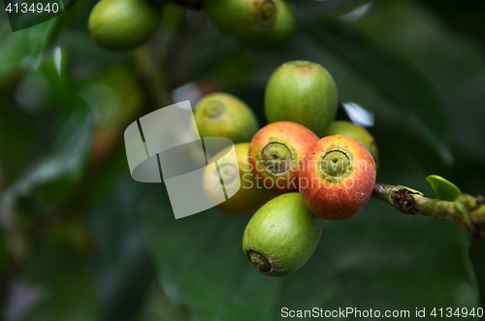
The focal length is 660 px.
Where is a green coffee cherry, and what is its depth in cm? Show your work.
Location: (281, 236)
Opposite edges: (257, 270), (304, 202)
Apparent size = √((304 - 257)² + (270 - 202)²) = 83 px
True size ≈ 1.5 cm
Depth = focal length × true size / apparent size = 660 × 1.5 / 83 = 11.9 cm
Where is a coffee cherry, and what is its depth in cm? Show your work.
Location: (337, 177)
Opposite edges: (327, 218), (347, 136)
Apparent size = √((347 - 327)² + (218 - 136)²) = 84 px
True size ≈ 1.5 cm
Depth = focal length × true size / apparent size = 660 × 1.5 / 84 = 11.8 cm
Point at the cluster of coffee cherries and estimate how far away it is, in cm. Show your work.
Location: (290, 164)
Opposite edges: (288, 63), (290, 272)
Apparent size = √((290 - 288)² + (272 - 63)²) = 209 px
True size ≈ 3.9 cm
Depth = focal length × true size / apparent size = 660 × 3.9 / 209 = 12.3 cm
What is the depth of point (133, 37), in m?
0.140
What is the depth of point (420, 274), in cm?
16.3
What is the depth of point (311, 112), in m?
0.133
